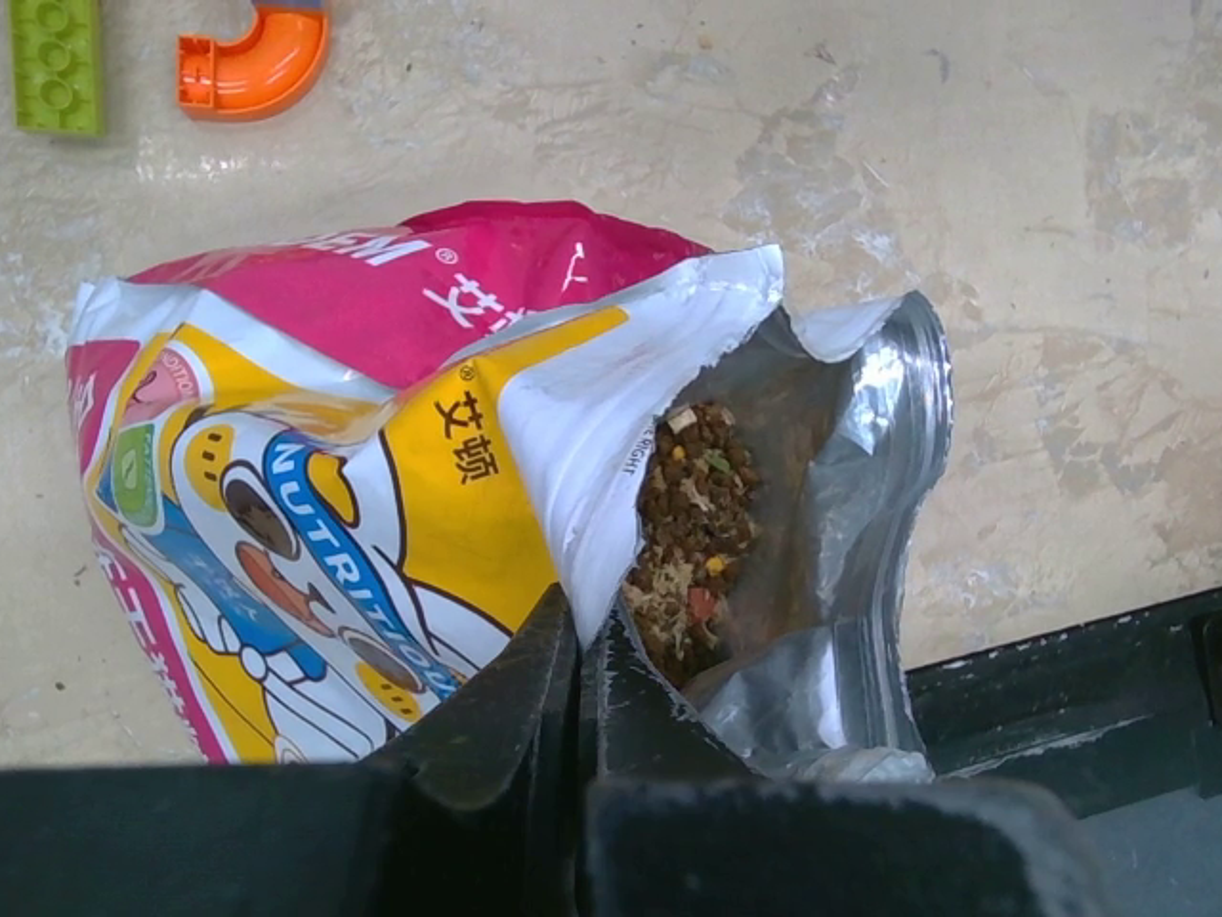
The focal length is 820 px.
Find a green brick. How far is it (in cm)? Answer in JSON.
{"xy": [42, 52], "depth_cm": 35.1}
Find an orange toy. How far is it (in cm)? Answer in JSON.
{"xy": [245, 77], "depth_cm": 37.6}
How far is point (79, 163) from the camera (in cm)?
37.6
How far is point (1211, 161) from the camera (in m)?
0.495
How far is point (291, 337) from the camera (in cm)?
21.0
